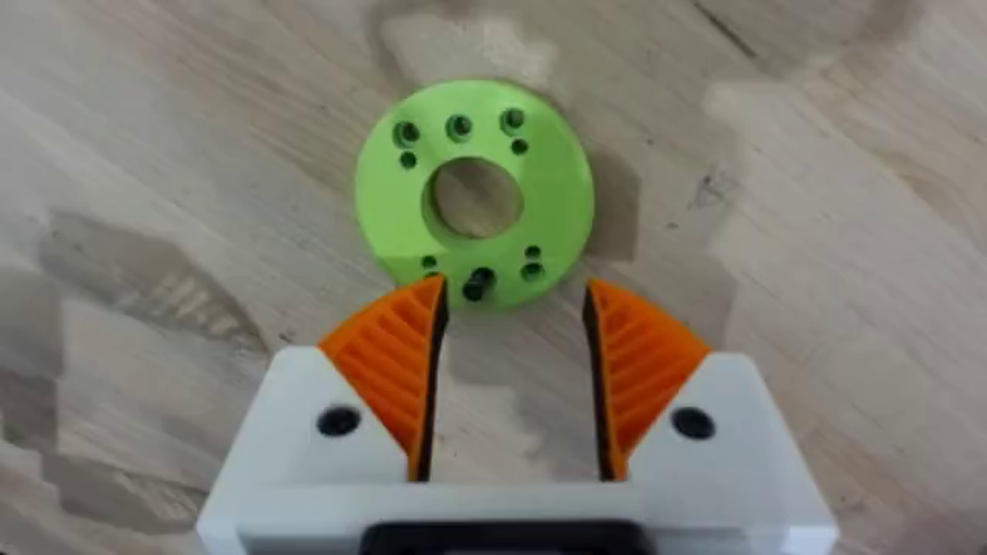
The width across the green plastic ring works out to 0.086 m.
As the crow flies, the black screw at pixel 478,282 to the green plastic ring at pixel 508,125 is 0.059 m.
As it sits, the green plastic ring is 0.023 m tall.
